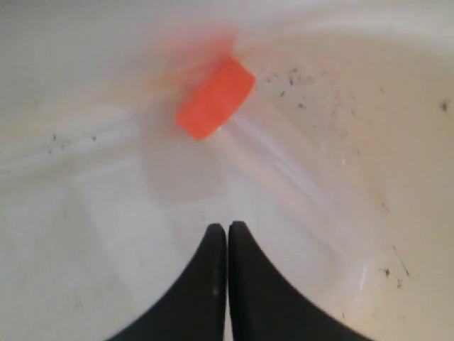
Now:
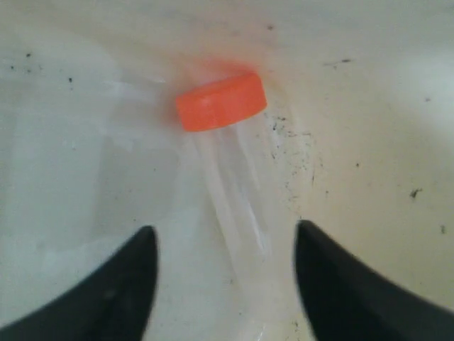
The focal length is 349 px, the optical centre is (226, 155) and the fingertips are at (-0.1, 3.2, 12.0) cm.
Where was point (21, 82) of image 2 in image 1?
[62, 158]
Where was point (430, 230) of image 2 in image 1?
out of view
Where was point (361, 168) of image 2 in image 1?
[387, 92]
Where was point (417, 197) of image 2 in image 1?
[448, 108]
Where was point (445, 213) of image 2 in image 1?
out of view
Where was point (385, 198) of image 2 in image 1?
[421, 116]
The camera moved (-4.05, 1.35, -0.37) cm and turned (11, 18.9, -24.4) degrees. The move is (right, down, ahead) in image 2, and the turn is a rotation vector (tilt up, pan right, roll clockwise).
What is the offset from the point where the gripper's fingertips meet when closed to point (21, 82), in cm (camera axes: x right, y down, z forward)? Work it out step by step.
Match in image 1: (62, 158)
Lens distortion: small
With the camera's turn undone = (62, 158) rotated by (-11, -18.9, 24.4) degrees = (-105, 119)
Parallax in x = -105 - 21 = -126 px
Pixels from centre = -105 - 226 = -331 px
Depth = (focal length * move right - pixels from centre * move ahead) / parallax = (349 * (-4.05) - (-331) * (-0.37)) / (-126) = (-1413.45 - 122.47) / (-126) = -1535.92 / (-126) = 12.2 cm
Right of the camera = (x - centre x) * depth / focal length = (21 - 226) * 12.2 / 349 = -7.2 cm
Down from the camera = (y - centre y) * depth / focal length = (82 - 155) * 12.2 / 349 = -2.6 cm
Offset = (right, down, depth) - fingertips = (-7.2, -2.6, 12.2) - (-0.1, 3.2, 12.0) = (-7.1, -5.8, 0.2) cm
Between the fingers? no
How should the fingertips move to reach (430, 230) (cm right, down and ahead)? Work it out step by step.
Match in image 1: out of view, so can't triangulate
Estimated depth ≈ 11.5 cm
Right of the camera = (x - centre x) * depth / focal length = (430 - 226) * 11.5 / 349 = 6.7 cm
Down from the camera = (y - centre y) * depth / focal length = (230 - 155) * 11.5 / 349 = 2.5 cm
Offset = (right, down, depth) - fingertips = (6.7, 2.5, 11.5) - (-0.1, 3.2, 12.0) = (6.8, -0.7, -0.5) cm
Between the fingers? no
